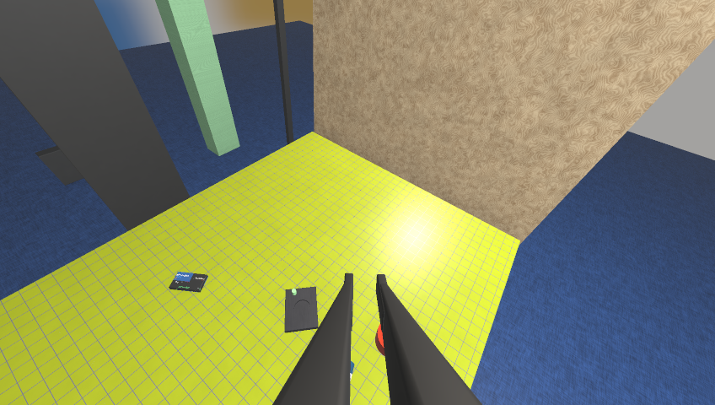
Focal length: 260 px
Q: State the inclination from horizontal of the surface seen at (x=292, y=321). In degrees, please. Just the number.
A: 0
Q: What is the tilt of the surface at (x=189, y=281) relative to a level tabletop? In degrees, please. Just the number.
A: 0
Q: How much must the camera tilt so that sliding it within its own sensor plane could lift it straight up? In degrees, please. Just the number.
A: 46
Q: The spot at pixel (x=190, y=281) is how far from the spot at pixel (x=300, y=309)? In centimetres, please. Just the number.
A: 22.7
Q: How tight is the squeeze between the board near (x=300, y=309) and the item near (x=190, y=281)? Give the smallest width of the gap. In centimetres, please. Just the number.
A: 16.2
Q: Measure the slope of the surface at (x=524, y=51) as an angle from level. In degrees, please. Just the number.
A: 90
